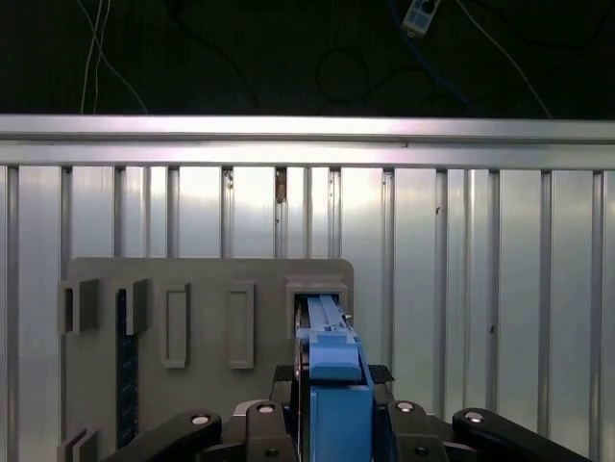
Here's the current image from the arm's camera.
- What depth would a depth sensor at the camera report for the grey holder at [202, 280]? (Unit: cm)
- Approx. 27.5 cm
- Estimate how far from the lens the spot at pixel [313, 144] is. (Unit: cm)
- Approx. 28.6 cm
- Camera-to-spot at pixel [217, 142] range? (Unit: cm)
- Approx. 28.5 cm
